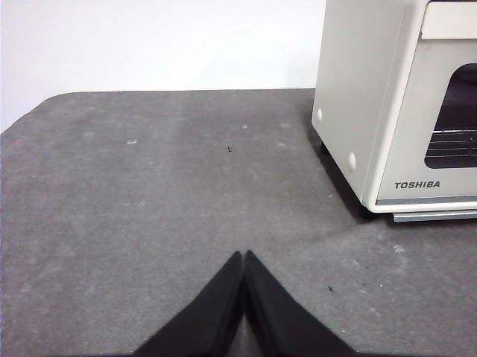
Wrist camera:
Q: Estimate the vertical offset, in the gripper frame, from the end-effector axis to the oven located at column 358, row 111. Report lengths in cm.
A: Up 1.8 centimetres
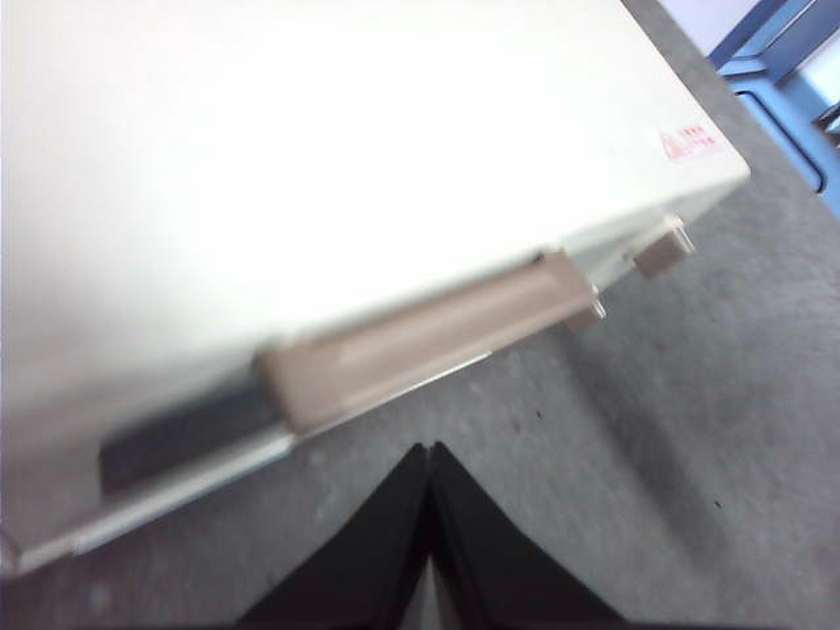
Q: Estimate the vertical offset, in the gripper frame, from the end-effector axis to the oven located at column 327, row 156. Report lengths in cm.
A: Up 5.1 centimetres
